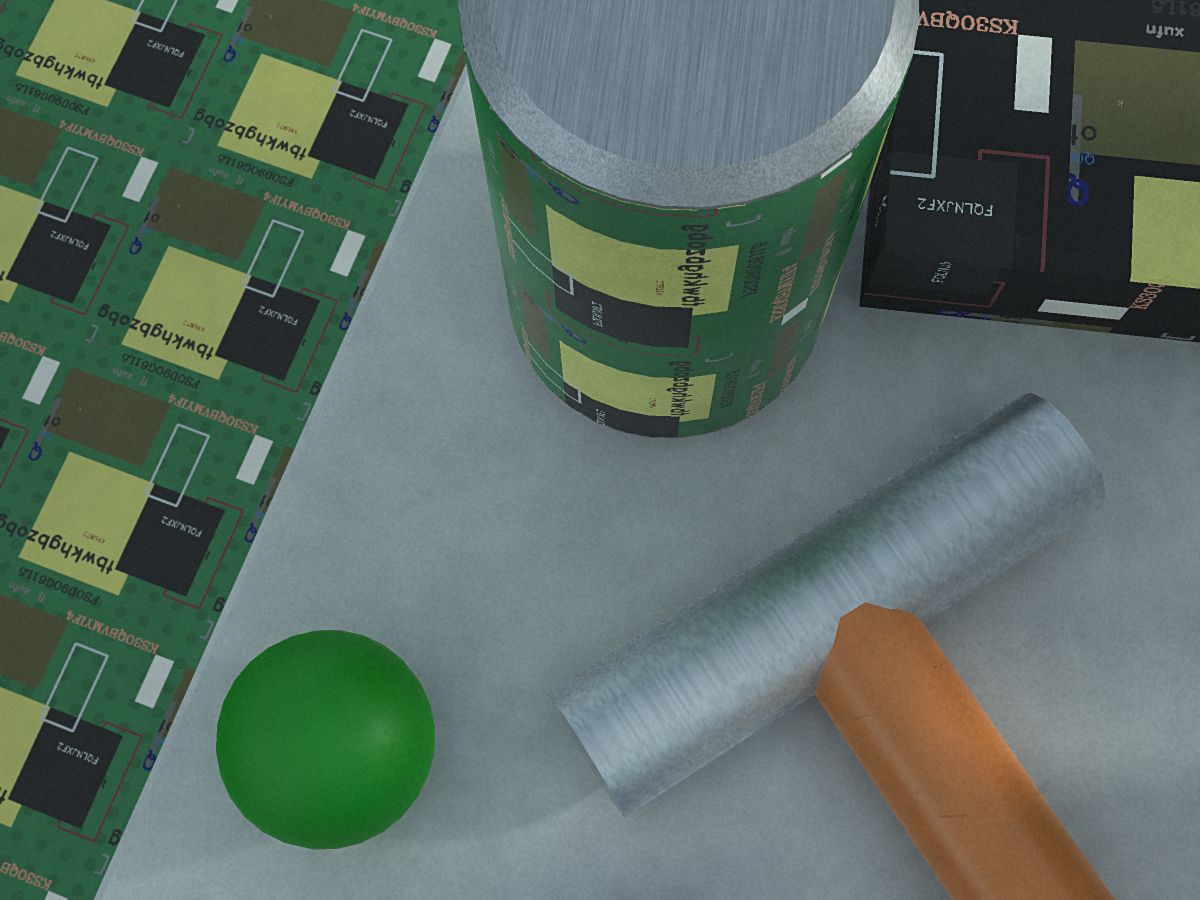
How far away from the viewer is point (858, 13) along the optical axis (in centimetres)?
23.6

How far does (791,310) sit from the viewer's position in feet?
0.95

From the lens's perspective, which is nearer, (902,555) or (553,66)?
(553,66)

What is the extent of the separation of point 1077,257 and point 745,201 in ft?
0.38

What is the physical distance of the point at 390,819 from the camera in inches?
11.94

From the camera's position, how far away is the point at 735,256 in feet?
0.82

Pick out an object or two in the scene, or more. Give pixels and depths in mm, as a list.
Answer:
- hammer [869, 657]: 308 mm
- ball [325, 739]: 291 mm

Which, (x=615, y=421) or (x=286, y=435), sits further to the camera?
(x=286, y=435)

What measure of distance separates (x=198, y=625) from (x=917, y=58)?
1003 mm

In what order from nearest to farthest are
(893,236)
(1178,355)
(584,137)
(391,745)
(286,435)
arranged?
(584,137) < (391,745) < (893,236) < (1178,355) < (286,435)

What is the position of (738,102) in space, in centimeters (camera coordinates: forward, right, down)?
(23.2, 1.9, -4.8)

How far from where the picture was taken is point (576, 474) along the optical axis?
34.5 centimetres

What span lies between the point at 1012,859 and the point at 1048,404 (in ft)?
0.28

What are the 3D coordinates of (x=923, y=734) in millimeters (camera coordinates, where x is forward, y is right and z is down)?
(304, 58, 51)

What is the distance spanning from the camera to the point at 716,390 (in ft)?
1.03

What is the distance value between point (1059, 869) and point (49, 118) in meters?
1.24

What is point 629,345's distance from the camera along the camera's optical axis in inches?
11.45

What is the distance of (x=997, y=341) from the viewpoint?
0.35 meters
